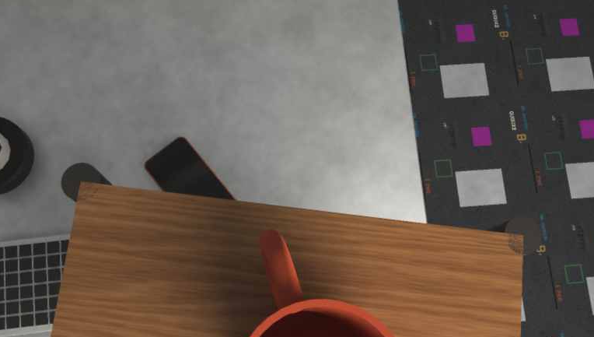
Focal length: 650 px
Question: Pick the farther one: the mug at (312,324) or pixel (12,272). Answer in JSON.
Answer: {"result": "pixel (12,272)"}

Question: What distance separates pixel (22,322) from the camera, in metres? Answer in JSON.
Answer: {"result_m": 0.865}

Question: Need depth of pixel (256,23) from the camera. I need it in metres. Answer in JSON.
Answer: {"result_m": 1.005}

